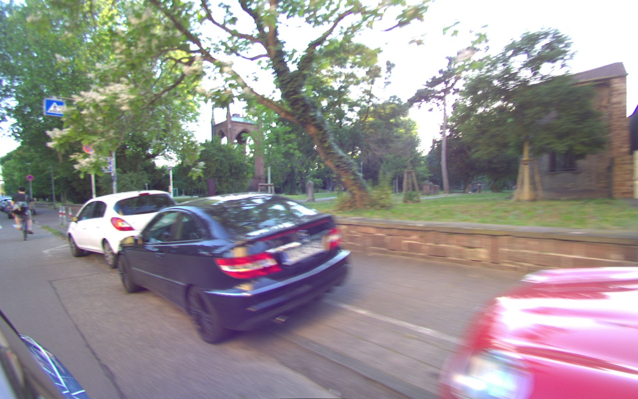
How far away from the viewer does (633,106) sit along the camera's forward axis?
14.4m

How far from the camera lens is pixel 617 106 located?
14635mm

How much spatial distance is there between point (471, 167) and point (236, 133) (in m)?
30.2

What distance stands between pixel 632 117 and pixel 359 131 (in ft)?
55.7

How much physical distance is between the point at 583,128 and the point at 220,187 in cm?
2861

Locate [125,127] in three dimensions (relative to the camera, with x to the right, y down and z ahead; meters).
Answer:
(-5.98, -2.18, 10.51)

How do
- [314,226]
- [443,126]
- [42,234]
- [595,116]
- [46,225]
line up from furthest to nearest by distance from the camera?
[443,126] → [46,225] → [42,234] → [595,116] → [314,226]

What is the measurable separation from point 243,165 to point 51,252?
81.0 ft

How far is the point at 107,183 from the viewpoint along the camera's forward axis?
24.0 meters

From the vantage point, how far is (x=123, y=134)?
10456 mm

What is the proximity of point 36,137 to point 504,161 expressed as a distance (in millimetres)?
46497

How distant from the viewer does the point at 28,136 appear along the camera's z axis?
25857mm

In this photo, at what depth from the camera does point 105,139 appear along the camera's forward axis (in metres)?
10.5

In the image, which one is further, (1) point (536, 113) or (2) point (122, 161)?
(2) point (122, 161)

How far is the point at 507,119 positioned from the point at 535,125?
1.42 metres

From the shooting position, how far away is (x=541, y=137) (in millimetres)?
14523

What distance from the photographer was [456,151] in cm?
4292

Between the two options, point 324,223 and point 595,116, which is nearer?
point 324,223

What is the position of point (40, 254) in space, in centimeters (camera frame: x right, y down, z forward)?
(-738, 147, 895)

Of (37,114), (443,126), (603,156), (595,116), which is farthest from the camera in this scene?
(443,126)

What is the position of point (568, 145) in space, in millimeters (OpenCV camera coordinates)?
(8647, -1749, 11290)

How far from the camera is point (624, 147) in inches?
571

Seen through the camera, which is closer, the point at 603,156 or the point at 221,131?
the point at 603,156
